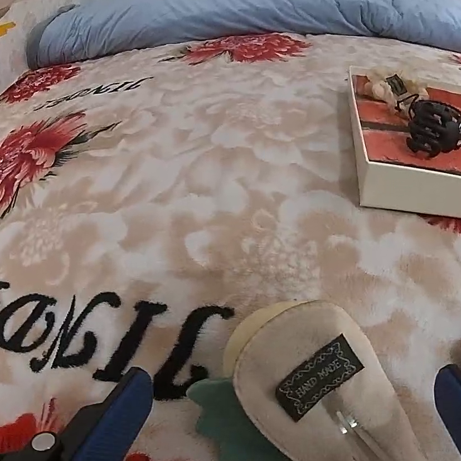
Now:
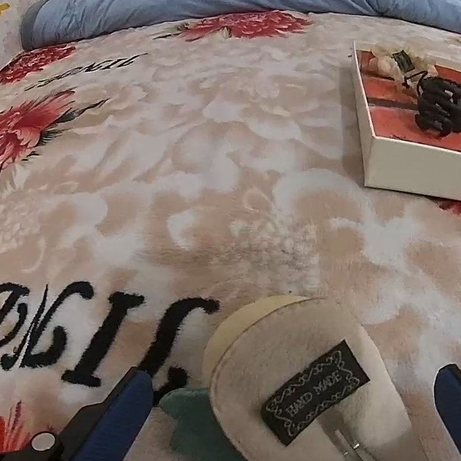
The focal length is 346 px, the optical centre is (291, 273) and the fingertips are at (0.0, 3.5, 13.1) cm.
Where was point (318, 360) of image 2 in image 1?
[321, 350]
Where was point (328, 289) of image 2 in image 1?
[328, 298]
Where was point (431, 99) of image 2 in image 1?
[421, 123]
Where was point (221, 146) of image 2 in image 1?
[230, 171]
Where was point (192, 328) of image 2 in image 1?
[210, 331]
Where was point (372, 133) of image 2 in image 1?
[365, 158]
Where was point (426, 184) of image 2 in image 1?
[416, 203]
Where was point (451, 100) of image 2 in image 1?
[439, 123]
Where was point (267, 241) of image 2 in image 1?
[274, 256]
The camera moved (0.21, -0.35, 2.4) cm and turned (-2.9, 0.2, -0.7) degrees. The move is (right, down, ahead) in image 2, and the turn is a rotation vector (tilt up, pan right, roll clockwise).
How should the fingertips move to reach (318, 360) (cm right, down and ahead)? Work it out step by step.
In image 1: (321, 350)
Lens distortion: small
Corrected for the turn = (321, 350) rotated by (2.9, -0.2, 0.7) degrees = (319, 332)
Shift in y = 332 - 360 = -28 px
Pixels from centre = 332 - 273 = 59 px
Depth = (focal length * move down - pixels from centre * move ahead) / shift = (346 * (-0.35) - 59 * 2.4) / (-28) = (-121.1 - 141.6) / (-28) = -262.7 / (-28) = 9.4 cm
Right of the camera = (x - centre x) * depth / focal length = (318 - 291) * 9.4 / 346 = 0.7 cm
Down from the camera = (y - centre y) * depth / focal length = (360 - 273) * 9.4 / 346 = 2.4 cm
From the fingertips = (right, down, depth) - fingertips = (0.7, 2.4, 9.4) - (0.0, 3.5, 13.1) = (0.7, -1.1, -3.7) cm
Between the fingers? no
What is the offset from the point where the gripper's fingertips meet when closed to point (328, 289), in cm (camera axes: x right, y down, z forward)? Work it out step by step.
In image 1: (328, 298)
Lens distortion: small
Corrected for the turn = (328, 298) rotated by (2.9, -0.2, 0.7) degrees = (326, 281)
Shift in y = 281 - 289 = -8 px, too small to triangulate
Estimated depth ~ 15.7 cm
Right of the camera = (x - centre x) * depth / focal length = (328 - 291) * 15.7 / 346 = 1.7 cm
Down from the camera = (y - centre y) * depth / focal length = (289 - 273) * 15.7 / 346 = 0.7 cm
From the fingertips = (right, down, depth) - fingertips = (1.7, 0.7, 15.7) - (0.0, 3.5, 13.1) = (1.7, -2.8, 2.6) cm
Between the fingers? no
